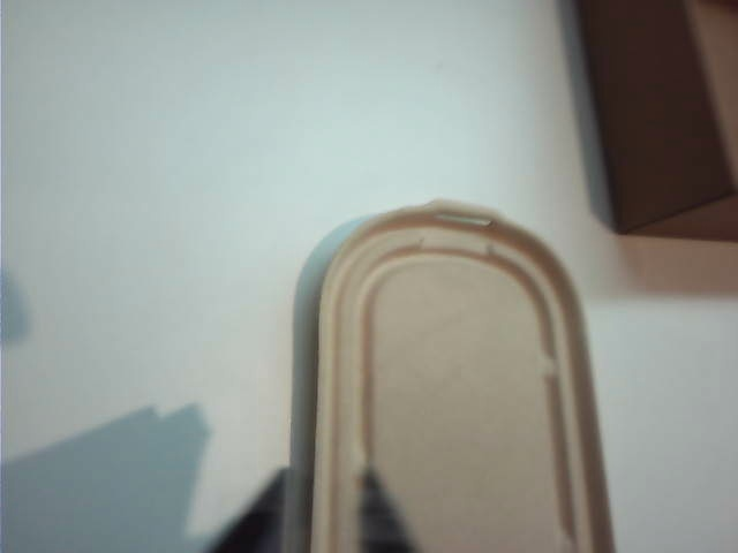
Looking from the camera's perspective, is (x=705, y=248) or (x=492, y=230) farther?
(x=705, y=248)

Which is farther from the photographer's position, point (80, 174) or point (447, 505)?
point (447, 505)

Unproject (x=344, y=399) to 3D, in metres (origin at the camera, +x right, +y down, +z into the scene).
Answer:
(-0.013, 0.047, 0.201)

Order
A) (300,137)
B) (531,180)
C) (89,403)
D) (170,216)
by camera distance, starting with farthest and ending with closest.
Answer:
(531,180) > (300,137) > (170,216) > (89,403)

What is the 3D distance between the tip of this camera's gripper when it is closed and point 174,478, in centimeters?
10.3

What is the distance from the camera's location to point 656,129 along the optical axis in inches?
10.21

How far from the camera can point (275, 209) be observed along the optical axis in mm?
208

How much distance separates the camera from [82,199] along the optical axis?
0.183m

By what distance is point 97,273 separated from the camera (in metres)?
0.179

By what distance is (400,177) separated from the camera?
0.767 ft

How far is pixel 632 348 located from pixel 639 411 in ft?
0.101

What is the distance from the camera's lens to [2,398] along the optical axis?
161 mm

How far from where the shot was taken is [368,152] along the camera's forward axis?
0.231 m

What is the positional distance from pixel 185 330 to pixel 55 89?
0.322ft

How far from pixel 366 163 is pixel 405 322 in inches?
2.82

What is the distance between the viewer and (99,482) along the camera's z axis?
0.545ft

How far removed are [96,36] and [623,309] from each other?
0.863ft

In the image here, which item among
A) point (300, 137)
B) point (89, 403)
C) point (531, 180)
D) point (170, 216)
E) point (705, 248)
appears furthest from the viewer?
point (705, 248)

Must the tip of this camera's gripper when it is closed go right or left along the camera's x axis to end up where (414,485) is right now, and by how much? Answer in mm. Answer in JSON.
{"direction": "right", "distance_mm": 23}

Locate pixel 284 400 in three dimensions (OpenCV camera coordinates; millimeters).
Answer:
(-35, 45, 193)

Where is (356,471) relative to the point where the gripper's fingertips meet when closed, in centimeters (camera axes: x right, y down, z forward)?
(0.1, 3.4, 10.0)

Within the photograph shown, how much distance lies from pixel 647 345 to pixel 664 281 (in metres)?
0.039

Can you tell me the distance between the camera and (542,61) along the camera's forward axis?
28.4cm

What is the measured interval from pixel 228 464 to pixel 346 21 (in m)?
0.196

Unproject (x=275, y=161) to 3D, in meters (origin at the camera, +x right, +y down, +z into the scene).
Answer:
(-0.042, -0.047, 0.213)

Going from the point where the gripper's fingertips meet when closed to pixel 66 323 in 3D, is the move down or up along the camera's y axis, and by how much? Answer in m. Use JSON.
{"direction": "up", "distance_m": 0.023}

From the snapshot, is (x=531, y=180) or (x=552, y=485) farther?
(x=531, y=180)
